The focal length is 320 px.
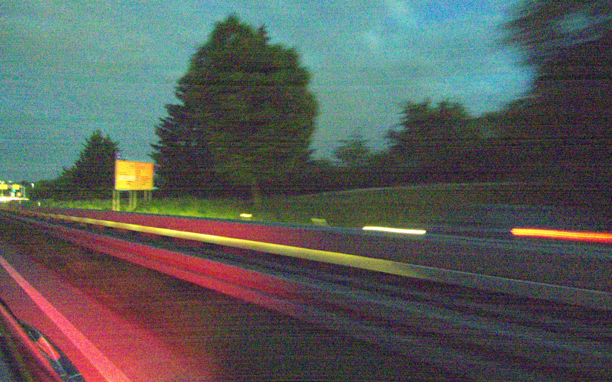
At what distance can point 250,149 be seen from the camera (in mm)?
21916

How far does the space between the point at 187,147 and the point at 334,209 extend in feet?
88.0

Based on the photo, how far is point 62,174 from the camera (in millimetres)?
77363

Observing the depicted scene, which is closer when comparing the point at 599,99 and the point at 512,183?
the point at 599,99

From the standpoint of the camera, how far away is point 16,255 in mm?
8128

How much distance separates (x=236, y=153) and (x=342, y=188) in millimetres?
9486

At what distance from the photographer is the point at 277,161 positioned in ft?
74.3

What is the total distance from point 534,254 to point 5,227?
55.6ft

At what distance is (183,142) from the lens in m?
41.6

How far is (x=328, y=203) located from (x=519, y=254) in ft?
48.9

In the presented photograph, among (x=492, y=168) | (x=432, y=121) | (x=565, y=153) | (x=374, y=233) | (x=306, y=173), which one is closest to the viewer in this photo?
(x=565, y=153)

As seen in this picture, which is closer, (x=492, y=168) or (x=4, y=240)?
(x=4, y=240)

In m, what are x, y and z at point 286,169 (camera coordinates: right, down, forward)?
(-1.05, -1.44, 22.65)

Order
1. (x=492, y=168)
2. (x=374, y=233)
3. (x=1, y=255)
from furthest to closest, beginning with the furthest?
(x=492, y=168), (x=374, y=233), (x=1, y=255)

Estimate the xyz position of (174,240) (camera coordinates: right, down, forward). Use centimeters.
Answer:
(-467, 183, 1174)

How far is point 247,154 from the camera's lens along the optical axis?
22831 mm

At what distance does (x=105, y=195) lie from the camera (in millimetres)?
61337

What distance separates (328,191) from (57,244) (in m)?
22.3

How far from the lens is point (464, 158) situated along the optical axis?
816 inches

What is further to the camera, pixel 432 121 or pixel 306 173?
pixel 432 121

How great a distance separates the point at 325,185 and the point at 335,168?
1.74m

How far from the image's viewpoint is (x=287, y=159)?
2196 centimetres

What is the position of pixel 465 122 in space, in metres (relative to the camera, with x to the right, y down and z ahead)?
(19.19, -7.71, 37.18)
